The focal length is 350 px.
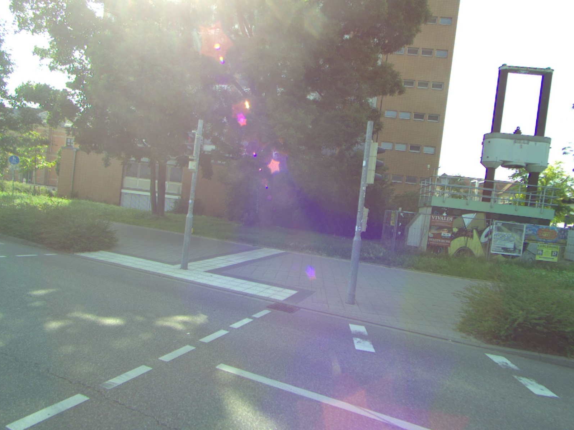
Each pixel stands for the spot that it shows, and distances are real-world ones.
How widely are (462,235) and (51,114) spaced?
21.2 meters

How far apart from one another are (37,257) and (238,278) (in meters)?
4.64

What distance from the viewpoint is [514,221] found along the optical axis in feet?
49.0

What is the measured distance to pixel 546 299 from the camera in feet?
19.3

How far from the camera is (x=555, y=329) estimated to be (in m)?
5.20

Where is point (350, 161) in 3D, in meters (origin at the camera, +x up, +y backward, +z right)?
(2.42, -16.94, 3.01)

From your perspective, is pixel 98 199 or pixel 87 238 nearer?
pixel 87 238

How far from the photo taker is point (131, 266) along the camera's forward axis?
26.8 ft

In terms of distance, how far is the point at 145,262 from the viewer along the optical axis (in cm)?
885

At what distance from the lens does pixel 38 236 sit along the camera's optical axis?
9.41m

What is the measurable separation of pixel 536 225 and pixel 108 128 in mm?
21398

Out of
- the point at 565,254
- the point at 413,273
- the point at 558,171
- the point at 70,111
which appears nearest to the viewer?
the point at 413,273

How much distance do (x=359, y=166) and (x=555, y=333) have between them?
1385 cm

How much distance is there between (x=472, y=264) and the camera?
13.1 meters

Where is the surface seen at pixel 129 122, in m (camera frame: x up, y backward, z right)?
(4.13, -16.25, -7.27)

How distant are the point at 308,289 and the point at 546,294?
165 inches

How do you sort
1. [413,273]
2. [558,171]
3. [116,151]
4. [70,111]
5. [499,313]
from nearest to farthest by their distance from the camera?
[499,313] → [413,273] → [70,111] → [116,151] → [558,171]

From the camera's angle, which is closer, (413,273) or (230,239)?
(413,273)

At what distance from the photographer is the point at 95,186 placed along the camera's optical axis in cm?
3209

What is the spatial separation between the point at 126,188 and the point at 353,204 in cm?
2104

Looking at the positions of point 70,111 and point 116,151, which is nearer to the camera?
point 70,111

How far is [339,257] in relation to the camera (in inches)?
519

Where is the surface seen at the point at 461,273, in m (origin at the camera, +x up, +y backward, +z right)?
(-1.90, -11.97, 5.84)
